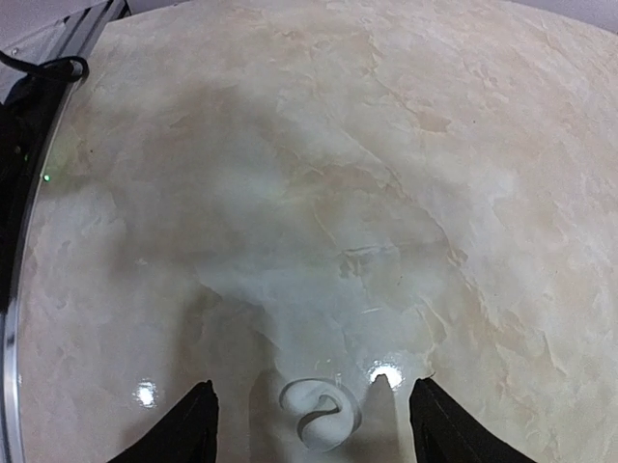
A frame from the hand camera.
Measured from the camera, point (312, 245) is fourteen centimetres away.
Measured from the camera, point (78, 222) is fourteen centimetres away.
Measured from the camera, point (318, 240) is fourteen centimetres away.
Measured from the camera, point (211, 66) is nineteen centimetres away.
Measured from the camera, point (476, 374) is twelve centimetres away.
